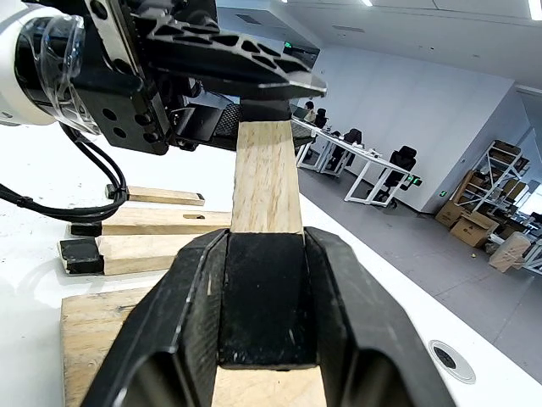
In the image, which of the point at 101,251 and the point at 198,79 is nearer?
the point at 198,79

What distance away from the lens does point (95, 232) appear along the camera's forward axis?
260 millimetres

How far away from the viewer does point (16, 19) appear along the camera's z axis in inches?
4.63

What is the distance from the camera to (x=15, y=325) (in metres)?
0.172

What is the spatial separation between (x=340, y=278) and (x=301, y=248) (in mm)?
28

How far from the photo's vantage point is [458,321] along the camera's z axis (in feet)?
1.355

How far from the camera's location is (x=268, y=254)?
8.6cm

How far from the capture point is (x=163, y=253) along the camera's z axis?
0.249 meters

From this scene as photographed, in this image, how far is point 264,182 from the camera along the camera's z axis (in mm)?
106

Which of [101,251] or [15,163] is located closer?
[101,251]

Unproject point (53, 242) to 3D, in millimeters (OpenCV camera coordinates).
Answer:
(-204, 21, 245)

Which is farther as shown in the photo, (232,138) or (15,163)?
(15,163)

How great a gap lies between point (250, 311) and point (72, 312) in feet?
0.498

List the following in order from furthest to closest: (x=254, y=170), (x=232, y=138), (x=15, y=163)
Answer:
(x=15, y=163), (x=232, y=138), (x=254, y=170)

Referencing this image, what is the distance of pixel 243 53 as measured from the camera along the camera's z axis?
108mm

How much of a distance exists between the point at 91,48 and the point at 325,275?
13.4cm

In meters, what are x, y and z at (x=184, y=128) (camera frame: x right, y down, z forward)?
(-0.050, -0.054, 0.154)

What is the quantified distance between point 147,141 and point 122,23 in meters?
0.050

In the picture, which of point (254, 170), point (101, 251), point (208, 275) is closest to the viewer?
point (208, 275)

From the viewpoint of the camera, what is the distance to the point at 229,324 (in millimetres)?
74

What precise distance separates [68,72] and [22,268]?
0.180 m

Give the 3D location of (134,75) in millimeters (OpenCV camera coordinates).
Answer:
(-58, -62, 111)
